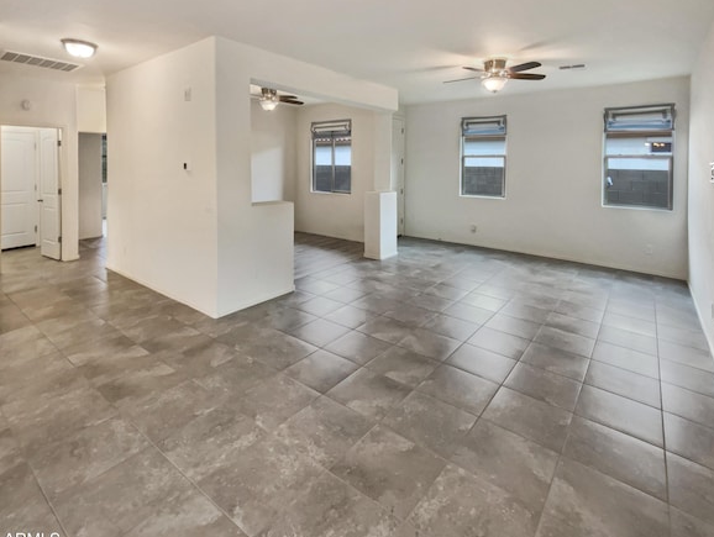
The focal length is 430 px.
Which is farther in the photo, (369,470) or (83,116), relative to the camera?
(83,116)

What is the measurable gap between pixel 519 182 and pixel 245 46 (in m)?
5.02

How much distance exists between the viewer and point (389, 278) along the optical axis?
5786 mm

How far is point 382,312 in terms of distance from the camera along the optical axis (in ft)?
14.5

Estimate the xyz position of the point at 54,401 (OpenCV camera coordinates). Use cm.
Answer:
(-191, 84, 271)

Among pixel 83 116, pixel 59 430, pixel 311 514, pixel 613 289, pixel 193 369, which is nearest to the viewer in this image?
pixel 311 514

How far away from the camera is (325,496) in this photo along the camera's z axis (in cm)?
195

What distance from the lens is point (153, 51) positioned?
14.4 ft

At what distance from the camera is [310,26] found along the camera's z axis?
3.65 metres

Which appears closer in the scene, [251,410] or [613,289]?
[251,410]

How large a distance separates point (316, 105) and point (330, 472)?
326 inches

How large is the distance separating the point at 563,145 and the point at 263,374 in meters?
5.98

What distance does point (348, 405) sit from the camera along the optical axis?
271 cm

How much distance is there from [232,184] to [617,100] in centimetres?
553

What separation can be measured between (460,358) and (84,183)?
8125mm

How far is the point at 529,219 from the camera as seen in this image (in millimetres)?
7284

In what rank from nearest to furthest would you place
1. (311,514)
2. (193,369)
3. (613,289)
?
(311,514) < (193,369) < (613,289)

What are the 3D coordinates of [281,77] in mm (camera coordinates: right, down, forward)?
(-802, -2020, 4543)

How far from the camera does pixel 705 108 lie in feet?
13.4

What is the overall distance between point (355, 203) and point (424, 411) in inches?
256

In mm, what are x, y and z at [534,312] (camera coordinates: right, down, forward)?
(1846, 463, 4484)

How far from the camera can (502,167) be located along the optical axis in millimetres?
7520
